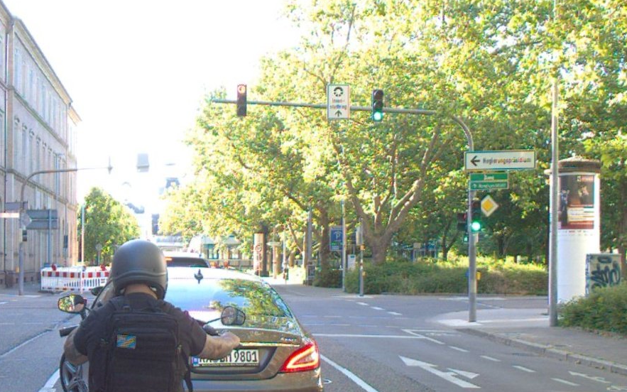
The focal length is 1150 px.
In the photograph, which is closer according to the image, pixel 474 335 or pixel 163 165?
pixel 474 335

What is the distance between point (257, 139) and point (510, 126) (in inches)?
920

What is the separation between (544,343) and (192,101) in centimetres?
5477

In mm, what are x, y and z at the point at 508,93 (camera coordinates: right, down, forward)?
(8557, -4304, 52151)

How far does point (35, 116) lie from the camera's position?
69694 millimetres

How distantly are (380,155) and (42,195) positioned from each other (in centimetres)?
2865

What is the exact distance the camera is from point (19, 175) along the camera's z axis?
6156 centimetres

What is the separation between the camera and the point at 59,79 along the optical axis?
78.9 metres

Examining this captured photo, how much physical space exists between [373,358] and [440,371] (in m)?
2.16

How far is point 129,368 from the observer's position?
479 centimetres

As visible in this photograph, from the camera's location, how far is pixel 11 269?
194 feet

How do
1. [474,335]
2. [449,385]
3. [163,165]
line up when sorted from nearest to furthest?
1. [449,385]
2. [474,335]
3. [163,165]

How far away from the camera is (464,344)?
22.6 m

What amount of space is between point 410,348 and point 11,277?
41.7 meters

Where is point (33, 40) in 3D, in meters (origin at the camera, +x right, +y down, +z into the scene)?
(-16.00, -8.52, 64.71)

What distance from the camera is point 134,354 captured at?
478 centimetres

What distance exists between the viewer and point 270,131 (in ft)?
231

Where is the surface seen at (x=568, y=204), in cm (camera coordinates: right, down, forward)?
(709, 25, 3306)

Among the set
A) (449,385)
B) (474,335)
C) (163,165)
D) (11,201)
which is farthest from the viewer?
(11,201)

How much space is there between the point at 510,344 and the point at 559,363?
16.0 feet

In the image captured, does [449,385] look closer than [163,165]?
Yes

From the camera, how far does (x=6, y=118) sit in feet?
194
